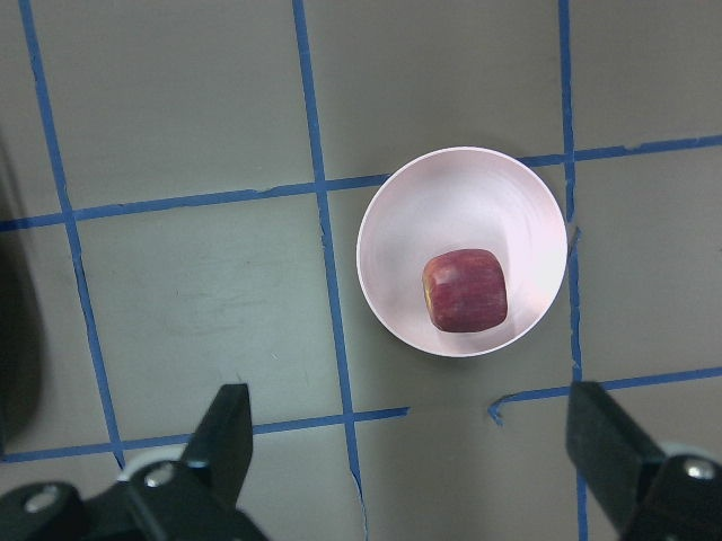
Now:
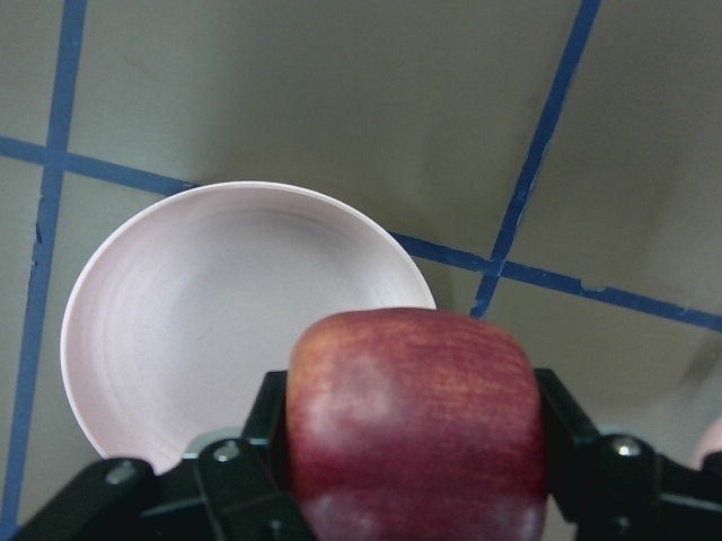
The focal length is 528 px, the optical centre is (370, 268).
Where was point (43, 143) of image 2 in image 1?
[312, 180]
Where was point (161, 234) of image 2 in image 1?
[388, 202]
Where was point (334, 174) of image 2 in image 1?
[462, 139]
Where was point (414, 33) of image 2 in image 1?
[478, 51]
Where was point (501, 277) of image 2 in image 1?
[575, 162]
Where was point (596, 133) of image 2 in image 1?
[596, 61]
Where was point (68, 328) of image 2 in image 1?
[359, 266]
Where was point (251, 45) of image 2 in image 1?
[399, 91]
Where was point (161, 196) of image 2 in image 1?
[379, 185]
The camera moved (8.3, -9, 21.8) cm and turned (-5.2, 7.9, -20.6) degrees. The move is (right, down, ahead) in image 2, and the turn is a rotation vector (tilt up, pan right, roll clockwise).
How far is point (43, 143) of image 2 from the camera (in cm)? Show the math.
Match in image 1: (312, 180)
Lens distortion: small
Without the rotation = (312, 180) rotated by (5.2, -7.9, 20.6) degrees = (282, 100)
Parallax in x = 282 - 43 = 239 px
Pixels from centre = 282 - 370 = -88 px
Depth = (focal length * move right - pixels from centre * move ahead) / parallax = (528 * 8.3 - (-88) * 21.8) / 239 = (4382.4 - (-1918.4)) / 239 = 6300.8 / 239 = 26.4 cm
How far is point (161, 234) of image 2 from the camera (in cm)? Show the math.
Match in image 1: (388, 202)
Lens distortion: small
Without the rotation = (388, 202) rotated by (5.2, -7.9, 20.6) degrees = (347, 151)
Parallax in x = 347 - 161 = 186 px
Pixels from centre = 347 - 370 = -23 px
Depth = (focal length * move right - pixels from centre * move ahead) / parallax = (528 * 8.3 - (-23) * 21.8) / 186 = (4382.4 - (-501.4)) / 186 = 4883.8 / 186 = 26.3 cm
